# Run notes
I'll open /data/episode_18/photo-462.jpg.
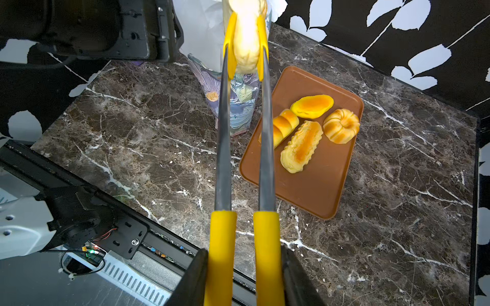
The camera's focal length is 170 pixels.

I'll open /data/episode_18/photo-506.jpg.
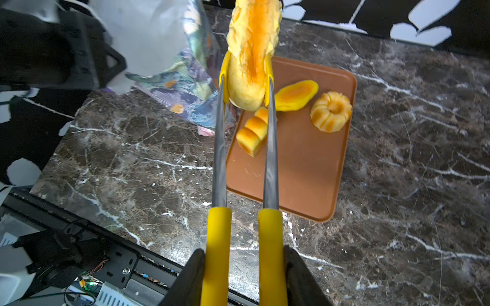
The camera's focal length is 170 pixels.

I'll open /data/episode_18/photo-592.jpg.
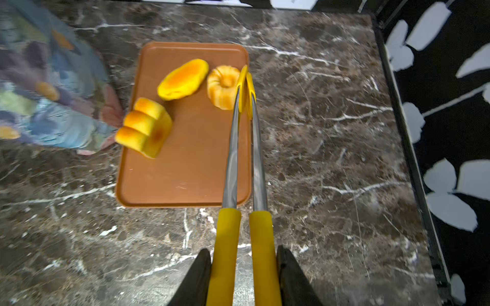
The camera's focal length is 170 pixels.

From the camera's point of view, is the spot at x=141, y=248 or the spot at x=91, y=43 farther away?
The spot at x=91, y=43 is deeper.
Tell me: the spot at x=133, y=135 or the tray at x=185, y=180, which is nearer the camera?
The spot at x=133, y=135 is nearer the lens.
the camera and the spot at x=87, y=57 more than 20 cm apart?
Yes
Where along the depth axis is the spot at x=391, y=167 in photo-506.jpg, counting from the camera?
It's about 40.3 cm away.
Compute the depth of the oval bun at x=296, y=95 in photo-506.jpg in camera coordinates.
About 41.9 cm from the camera.
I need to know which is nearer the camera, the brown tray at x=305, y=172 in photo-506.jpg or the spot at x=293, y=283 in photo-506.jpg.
The spot at x=293, y=283 in photo-506.jpg is closest.
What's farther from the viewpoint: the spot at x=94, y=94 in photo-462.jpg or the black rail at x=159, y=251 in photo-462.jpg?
The spot at x=94, y=94 in photo-462.jpg, I'd say.
